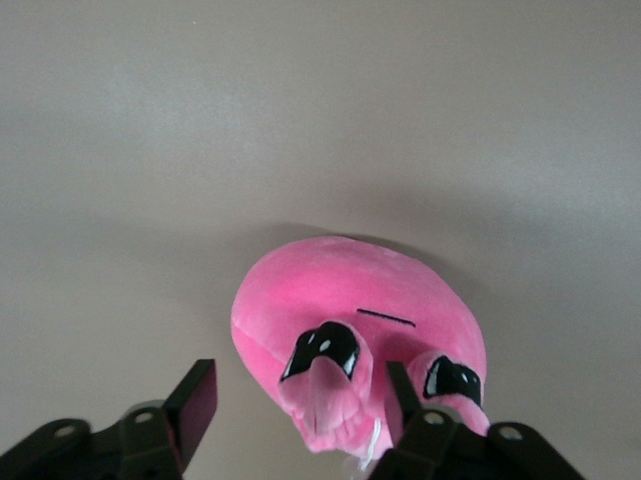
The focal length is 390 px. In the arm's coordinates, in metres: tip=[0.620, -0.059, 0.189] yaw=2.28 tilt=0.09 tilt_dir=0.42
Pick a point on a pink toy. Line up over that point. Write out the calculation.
Pink toy: at (342, 301)
Spot straight below the gripper: (303, 364)
Error right in the picture ≈ 0.020 m
Error up in the picture ≈ 0.017 m
Picture right, in the arm's axes = (cos(yaw), sin(yaw)) = (cos(2.28), sin(2.28)) = (-0.651, 0.759)
Picture up, in the arm's axes = (-sin(yaw), cos(yaw)) = (-0.759, -0.651)
Move = error right * picture right + error up * picture up = 0.020 * (-0.651, 0.759) + 0.017 * (-0.759, -0.651) = (-0.026, 0.004) m
Target = tip + move = (0.620, -0.059) + (-0.026, 0.004) = (0.594, -0.055) m
Length of the move = sqrt((-0.026)^2 + 0.004^2) = 0.026 m
Lined up to begin with (within 0.02 m)? 0.026 >= 0.02, so no
